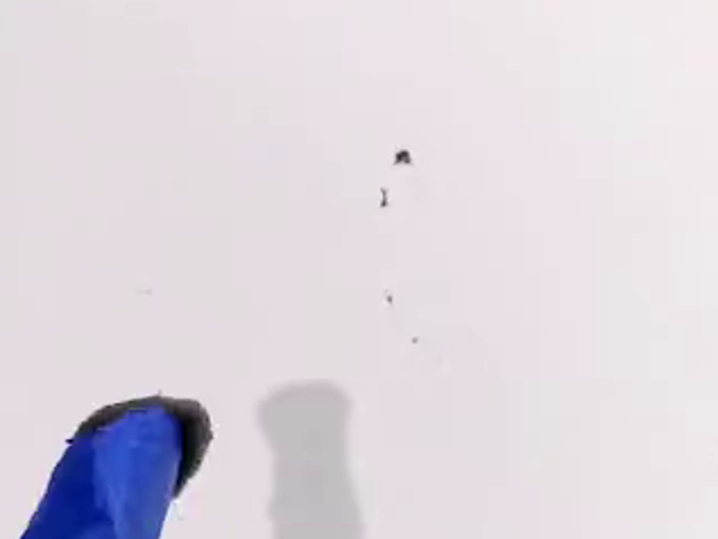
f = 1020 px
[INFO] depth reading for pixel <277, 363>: 20.5 centimeters
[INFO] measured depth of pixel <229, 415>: 20.8 centimeters
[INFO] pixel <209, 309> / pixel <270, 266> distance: 1.7 centimeters
